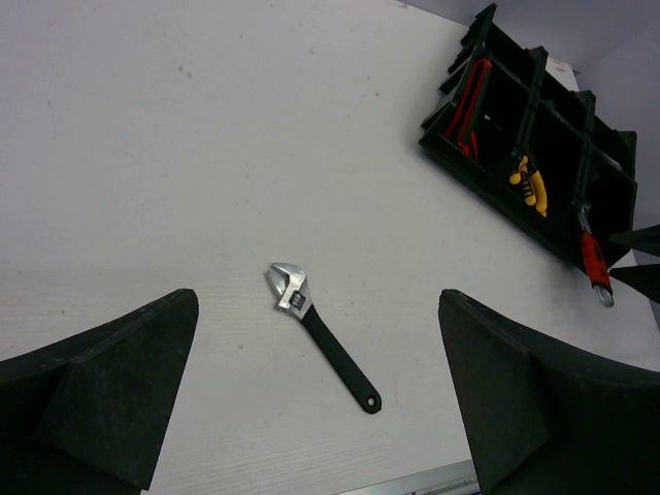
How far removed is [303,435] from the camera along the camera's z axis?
15.32 inches

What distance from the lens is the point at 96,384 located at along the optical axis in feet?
0.286

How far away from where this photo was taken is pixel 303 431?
390 mm

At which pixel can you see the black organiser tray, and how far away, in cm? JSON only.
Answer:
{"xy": [438, 144], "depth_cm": 54.4}

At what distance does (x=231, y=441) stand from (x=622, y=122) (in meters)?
0.928

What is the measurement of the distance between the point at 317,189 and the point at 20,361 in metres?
0.414

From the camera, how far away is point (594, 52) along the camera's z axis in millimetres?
844

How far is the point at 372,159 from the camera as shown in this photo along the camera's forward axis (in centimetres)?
53.0

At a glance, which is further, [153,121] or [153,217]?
[153,121]

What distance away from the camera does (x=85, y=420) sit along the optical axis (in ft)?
0.273

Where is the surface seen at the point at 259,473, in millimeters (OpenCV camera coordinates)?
(-67, 200, 363)

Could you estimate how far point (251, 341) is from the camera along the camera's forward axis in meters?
0.394

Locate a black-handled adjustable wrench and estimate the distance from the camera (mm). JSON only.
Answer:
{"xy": [320, 335], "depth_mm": 418}

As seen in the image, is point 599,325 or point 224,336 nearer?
point 224,336

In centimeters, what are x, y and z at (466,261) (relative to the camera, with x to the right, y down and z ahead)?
(18.3, 1.1, 54.9)

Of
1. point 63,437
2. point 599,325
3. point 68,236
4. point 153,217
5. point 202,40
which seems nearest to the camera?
point 63,437

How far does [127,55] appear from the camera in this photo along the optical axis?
0.425 metres

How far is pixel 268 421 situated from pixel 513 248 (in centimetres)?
42.9

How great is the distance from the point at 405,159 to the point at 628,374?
51.2cm
